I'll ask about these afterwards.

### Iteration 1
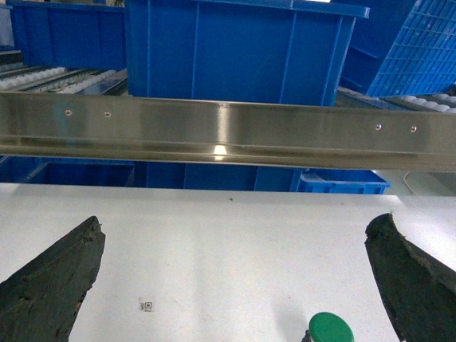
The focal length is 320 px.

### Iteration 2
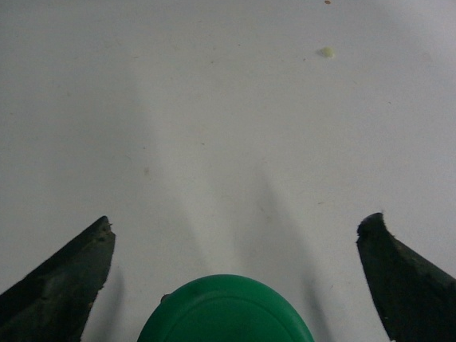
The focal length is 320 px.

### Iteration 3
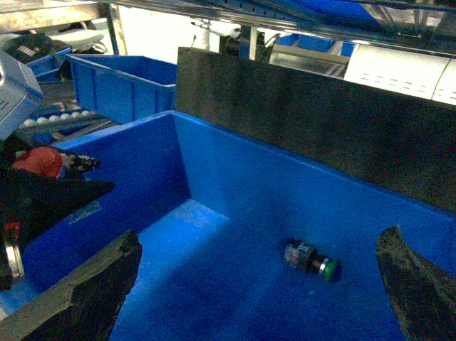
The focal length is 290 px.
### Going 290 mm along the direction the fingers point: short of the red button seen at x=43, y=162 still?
No.

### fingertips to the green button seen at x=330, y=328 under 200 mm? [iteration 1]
No.

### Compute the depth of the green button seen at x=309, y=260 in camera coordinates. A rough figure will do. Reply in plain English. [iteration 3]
Relative to the camera, the green button seen at x=309, y=260 sits at a depth of 433 mm.

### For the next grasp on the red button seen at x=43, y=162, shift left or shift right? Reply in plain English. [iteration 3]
In the photo, the red button seen at x=43, y=162 is found to the left of the gripper.

